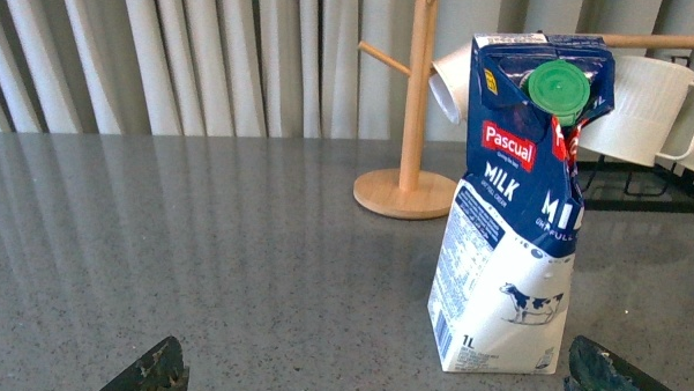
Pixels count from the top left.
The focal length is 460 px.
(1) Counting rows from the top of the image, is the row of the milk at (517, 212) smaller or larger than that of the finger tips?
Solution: smaller
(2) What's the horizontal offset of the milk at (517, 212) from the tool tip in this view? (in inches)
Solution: right by 3.6
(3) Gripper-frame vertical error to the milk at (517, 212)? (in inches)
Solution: down by 1.4
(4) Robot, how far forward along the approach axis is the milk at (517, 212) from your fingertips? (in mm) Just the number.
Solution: 142
